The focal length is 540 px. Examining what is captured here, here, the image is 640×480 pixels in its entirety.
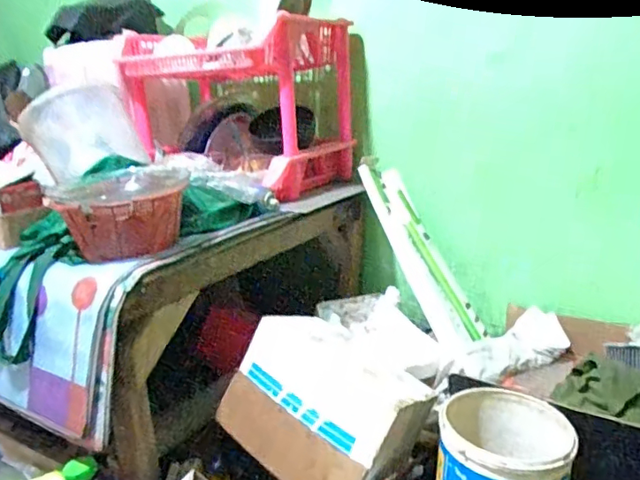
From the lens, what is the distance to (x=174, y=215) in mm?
808

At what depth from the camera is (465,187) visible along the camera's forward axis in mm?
1177

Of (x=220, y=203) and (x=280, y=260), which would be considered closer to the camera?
(x=220, y=203)

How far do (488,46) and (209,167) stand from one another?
1.973 feet

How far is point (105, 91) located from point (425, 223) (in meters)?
0.738

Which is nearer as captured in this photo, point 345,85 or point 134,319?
point 134,319

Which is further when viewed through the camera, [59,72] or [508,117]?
[59,72]

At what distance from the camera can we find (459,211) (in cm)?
119.8

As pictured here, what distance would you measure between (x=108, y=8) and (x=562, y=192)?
1.065m

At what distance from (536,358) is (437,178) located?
1.404 feet

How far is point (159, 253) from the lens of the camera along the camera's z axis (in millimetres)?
796

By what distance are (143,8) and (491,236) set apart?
0.984m

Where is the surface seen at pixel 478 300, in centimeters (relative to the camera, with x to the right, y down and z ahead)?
(36.1, 13.7, 122.2)

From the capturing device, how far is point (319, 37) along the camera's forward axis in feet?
3.785

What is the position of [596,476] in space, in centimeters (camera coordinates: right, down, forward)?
(41.6, 35.5, 81.1)

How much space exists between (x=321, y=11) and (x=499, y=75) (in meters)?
0.401

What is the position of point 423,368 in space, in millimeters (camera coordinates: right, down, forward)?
(200, 247, 1037)

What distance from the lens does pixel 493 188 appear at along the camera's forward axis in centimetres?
114.5

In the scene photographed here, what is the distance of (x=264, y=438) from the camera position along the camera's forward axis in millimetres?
831

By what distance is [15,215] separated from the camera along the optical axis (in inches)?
35.52

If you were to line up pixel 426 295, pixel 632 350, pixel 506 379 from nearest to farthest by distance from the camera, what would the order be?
pixel 632 350 → pixel 506 379 → pixel 426 295

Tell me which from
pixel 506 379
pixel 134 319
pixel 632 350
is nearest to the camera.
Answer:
pixel 134 319

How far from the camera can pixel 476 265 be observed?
121.0 cm
